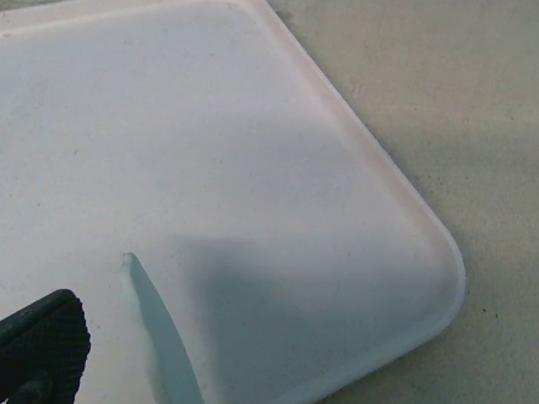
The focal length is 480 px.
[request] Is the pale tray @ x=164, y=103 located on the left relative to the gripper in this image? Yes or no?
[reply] yes
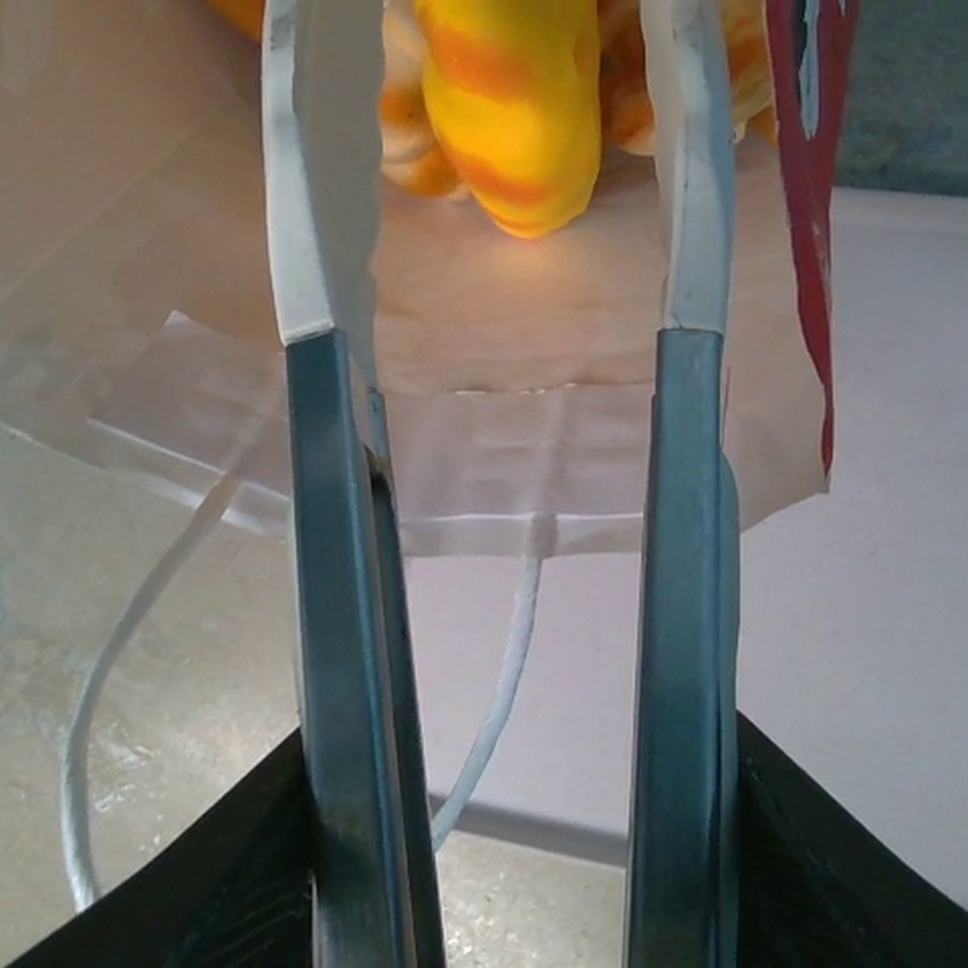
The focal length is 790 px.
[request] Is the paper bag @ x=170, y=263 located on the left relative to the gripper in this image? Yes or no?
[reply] yes
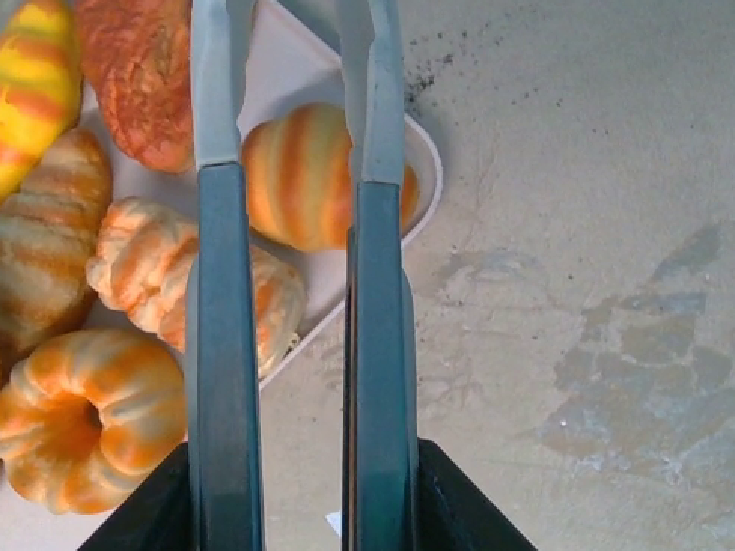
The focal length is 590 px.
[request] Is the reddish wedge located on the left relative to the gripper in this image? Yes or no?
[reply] yes
